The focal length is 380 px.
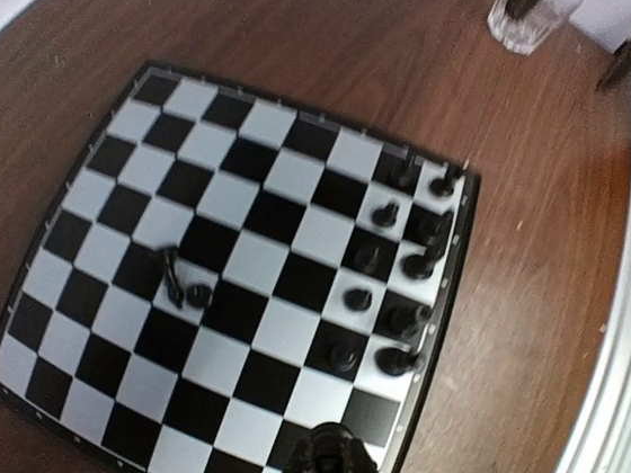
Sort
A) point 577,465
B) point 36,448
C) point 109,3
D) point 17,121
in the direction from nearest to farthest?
point 36,448, point 577,465, point 17,121, point 109,3

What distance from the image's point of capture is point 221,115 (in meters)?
0.256

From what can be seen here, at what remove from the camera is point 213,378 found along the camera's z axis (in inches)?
7.86

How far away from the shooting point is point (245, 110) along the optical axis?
259 millimetres

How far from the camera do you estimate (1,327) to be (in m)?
0.191

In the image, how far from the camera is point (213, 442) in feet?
0.617

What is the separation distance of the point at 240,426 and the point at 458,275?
164 millimetres

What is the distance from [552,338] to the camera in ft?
0.804

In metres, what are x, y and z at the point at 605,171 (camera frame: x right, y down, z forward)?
(0.296, -0.071, 0.308)

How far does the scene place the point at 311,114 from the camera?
264 mm

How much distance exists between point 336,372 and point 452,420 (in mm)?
91

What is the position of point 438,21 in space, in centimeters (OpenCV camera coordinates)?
(12.7, -22.7, 34.3)

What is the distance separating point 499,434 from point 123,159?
324 mm

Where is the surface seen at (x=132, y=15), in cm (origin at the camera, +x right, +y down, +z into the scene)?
(-18.3, -22.3, 30.8)

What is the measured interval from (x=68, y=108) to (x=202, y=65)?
0.122 metres

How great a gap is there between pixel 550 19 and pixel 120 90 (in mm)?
415

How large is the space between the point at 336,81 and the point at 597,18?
1.514 ft

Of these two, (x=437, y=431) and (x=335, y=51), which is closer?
(x=437, y=431)

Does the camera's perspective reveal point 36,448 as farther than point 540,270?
No

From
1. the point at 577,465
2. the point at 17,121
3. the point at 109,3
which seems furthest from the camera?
the point at 109,3

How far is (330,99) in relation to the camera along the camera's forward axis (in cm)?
29.0

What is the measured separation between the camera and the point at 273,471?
0.186m

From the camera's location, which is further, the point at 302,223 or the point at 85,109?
the point at 85,109
